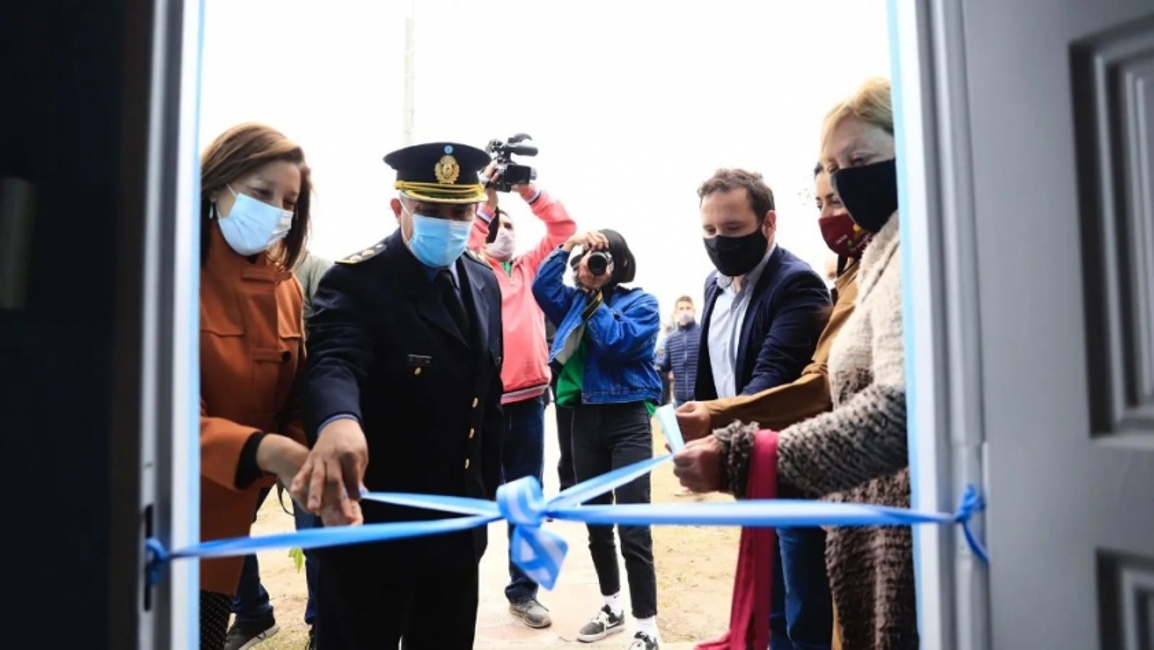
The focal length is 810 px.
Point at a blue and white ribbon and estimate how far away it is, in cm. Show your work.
Pixel: (566, 503)
Edges: (147, 544), (978, 496)
Size in pixels = √((978 − 147)² + (544 − 496)²) = 832 px
Real size ≈ 140.7 cm
Depth = focal length × real size ÷ size in pixels = 810 × 140.7 ÷ 832 = 137.0 cm
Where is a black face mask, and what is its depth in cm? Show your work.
Pixel: (868, 193)
Edges: (863, 165), (875, 232)
Size in pixels = √((875 − 863)² + (232 − 165)²) = 68 px
Real size ≈ 13.7 cm
Depth = focal length × real size ÷ size in pixels = 810 × 13.7 ÷ 68 = 163.2 cm
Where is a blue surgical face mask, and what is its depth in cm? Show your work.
Pixel: (253, 224)
Edges: (217, 221), (291, 226)
Size in pixels = √((291 − 217)² + (226 − 221)²) = 74 px
Real size ≈ 16.8 cm
Depth = focal length × real size ÷ size in pixels = 810 × 16.8 ÷ 74 = 183.9 cm
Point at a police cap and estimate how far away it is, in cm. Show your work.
Pixel: (440, 172)
Edges: (385, 161), (480, 176)
Size in pixels = √((480 − 385)² + (176 − 161)²) = 96 px
Real size ≈ 25.2 cm
Depth = focal length × real size ÷ size in pixels = 810 × 25.2 ÷ 96 = 212.6 cm
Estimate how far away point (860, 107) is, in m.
1.63
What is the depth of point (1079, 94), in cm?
120.6
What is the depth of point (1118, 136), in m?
1.19
